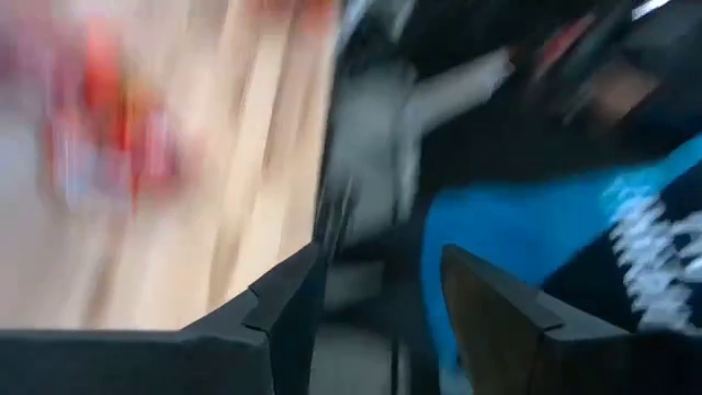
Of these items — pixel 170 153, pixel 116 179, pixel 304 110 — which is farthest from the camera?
pixel 304 110

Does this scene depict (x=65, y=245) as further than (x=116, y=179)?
No

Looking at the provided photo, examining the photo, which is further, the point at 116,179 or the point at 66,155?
the point at 116,179

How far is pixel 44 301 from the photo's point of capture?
0.245 meters

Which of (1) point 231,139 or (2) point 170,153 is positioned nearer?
(2) point 170,153

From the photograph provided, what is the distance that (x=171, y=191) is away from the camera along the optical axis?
0.327 m

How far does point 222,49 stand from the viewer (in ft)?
1.295

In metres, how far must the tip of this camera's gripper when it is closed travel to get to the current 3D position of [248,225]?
0.303

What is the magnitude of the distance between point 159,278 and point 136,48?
0.209 m

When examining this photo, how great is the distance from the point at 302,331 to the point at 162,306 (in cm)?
27.9

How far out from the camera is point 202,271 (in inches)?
13.28

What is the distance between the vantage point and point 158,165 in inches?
12.48

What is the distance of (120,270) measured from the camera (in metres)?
0.284

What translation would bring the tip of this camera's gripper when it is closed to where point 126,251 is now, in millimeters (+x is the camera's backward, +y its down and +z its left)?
(-180, 23, 196)

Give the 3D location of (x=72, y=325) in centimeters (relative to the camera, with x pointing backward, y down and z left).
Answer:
(-25.5, 9.0, 20.3)

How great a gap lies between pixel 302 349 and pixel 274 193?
13.93 inches

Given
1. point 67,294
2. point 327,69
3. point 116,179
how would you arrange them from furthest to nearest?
point 327,69 > point 116,179 > point 67,294

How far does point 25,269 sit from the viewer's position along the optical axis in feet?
0.788

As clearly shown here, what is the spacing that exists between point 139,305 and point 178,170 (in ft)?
0.403

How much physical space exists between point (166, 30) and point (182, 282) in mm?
245

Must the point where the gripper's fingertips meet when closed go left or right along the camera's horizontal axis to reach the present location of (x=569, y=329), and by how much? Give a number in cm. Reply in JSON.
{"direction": "right", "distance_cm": 2.6}

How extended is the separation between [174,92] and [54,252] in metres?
0.174

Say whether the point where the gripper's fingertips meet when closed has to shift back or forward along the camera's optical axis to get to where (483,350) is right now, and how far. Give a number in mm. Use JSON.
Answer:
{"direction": "back", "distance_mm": 30}

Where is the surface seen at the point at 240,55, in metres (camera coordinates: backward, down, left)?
(-0.415, -0.170, 0.132)

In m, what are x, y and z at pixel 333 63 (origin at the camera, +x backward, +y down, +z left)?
(-0.554, -0.214, 0.030)

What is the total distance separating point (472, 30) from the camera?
2.471 feet

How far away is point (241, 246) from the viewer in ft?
1.232
